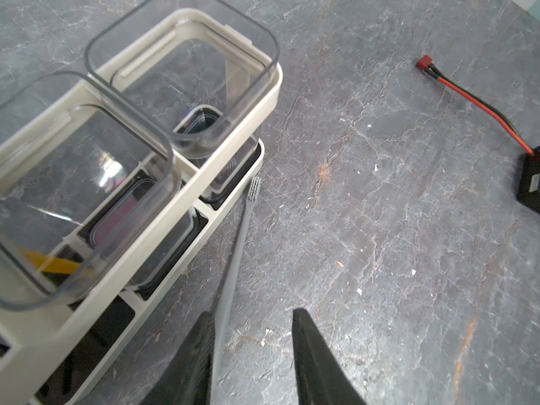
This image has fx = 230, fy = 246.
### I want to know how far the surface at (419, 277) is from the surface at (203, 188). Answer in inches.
7.9 in.

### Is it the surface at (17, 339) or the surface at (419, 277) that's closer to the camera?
The surface at (17, 339).

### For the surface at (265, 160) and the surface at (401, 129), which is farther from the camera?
The surface at (401, 129).

